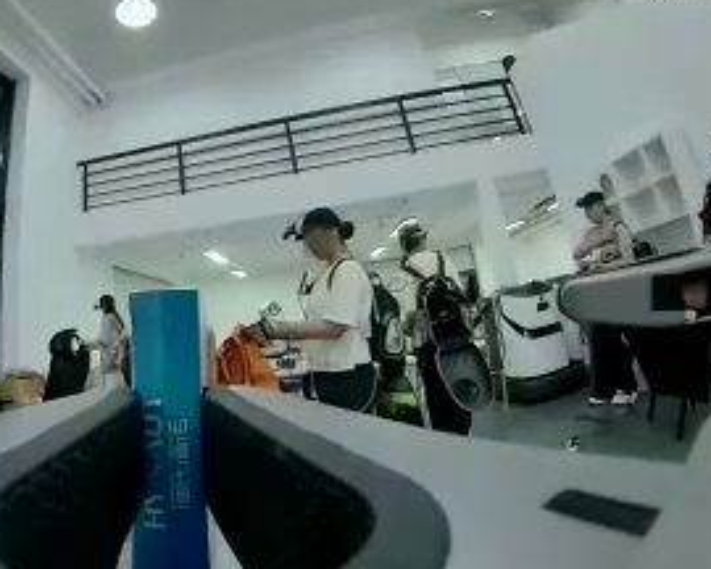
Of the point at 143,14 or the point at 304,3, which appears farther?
the point at 304,3

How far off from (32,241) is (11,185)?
0.693 metres

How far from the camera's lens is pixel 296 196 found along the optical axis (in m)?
4.571

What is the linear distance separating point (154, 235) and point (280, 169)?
69.91 inches

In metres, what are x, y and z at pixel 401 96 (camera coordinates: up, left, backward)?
(2.288, -0.702, -4.912)

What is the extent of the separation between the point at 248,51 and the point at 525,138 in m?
3.802

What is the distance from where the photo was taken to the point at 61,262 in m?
3.822

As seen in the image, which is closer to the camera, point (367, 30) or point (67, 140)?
point (67, 140)

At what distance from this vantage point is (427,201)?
17.080ft

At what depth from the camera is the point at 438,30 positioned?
556.4 centimetres

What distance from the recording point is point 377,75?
498.9cm

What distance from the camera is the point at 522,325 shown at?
425.6cm

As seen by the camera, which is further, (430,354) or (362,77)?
(362,77)

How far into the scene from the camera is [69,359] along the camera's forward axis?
1.744m

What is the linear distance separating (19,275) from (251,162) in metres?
3.055

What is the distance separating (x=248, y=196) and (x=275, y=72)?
185.2cm

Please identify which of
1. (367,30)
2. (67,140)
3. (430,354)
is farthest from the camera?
(367,30)

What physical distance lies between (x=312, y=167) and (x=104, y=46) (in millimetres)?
3635

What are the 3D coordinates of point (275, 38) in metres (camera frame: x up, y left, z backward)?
(3.416, 0.879, -4.905)

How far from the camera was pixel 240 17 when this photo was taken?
4.742 metres

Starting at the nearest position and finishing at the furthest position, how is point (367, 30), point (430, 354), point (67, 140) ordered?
1. point (430, 354)
2. point (67, 140)
3. point (367, 30)

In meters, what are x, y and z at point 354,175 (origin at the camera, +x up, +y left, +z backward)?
(1.248, -0.028, -4.693)

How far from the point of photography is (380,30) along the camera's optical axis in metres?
5.140
